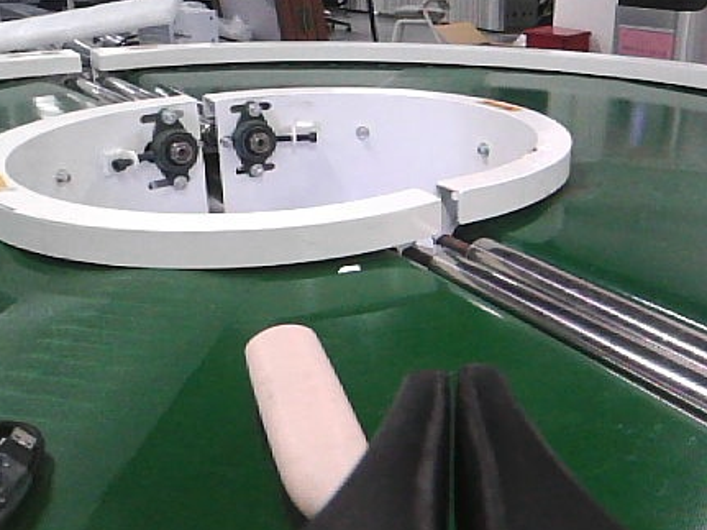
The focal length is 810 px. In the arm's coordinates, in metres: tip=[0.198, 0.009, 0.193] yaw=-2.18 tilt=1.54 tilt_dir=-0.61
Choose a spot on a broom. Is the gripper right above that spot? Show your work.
Broom: pixel (304, 414)
Spot straight below the gripper: (444, 425)
Gap right in the image ≈ -0.055 m
Gap up in the image ≈ 0.199 m
Image right, in the arm's axes = (cos(yaw), sin(yaw)) = (cos(-2.18), sin(-2.18)) = (-0.572, -0.820)
Image up, in the arm's axes = (-sin(yaw), cos(yaw)) = (0.820, -0.572)
Move = gap right × image right + gap up × image up = -0.055 × (-0.572, -0.820) + 0.199 × (0.820, -0.572) = (0.195, -0.069) m
Goal = tip + move = (0.198, 0.009) + (0.195, -0.069) = (0.393, -0.060) m
Distance to move = √(0.195² + (-0.069)²) = 0.207 m
Lined up (within 0.02 m)? 0.207 ≥ 0.02, so no
